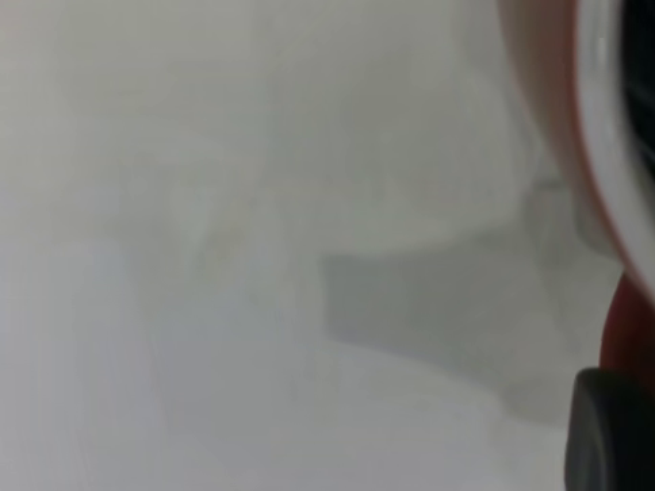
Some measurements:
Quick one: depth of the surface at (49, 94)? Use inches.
7.8 in.
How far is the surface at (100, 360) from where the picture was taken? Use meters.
Maybe 0.224 m.
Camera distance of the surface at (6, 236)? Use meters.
Around 0.216 m.
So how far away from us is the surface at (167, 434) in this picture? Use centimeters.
Depth: 22.7 cm.
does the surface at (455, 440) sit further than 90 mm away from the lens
yep
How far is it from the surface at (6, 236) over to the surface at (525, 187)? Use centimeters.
Roughly 13.0 cm.
